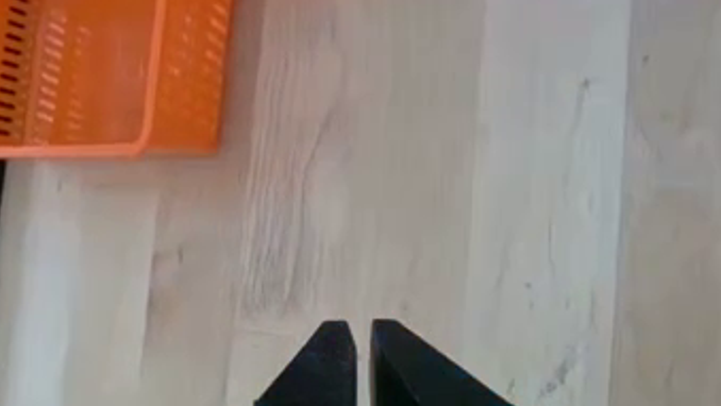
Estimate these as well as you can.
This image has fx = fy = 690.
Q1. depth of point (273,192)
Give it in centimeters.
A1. Maybe 27.6 centimeters.

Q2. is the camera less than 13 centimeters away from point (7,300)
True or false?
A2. False.

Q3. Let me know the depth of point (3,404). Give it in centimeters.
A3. The camera is 32.6 centimeters from point (3,404).

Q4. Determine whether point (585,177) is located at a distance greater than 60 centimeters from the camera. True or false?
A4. False.

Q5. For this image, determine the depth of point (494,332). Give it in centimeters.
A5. 23.0 centimeters, roughly.

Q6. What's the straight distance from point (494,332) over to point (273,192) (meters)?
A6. About 0.102 meters.

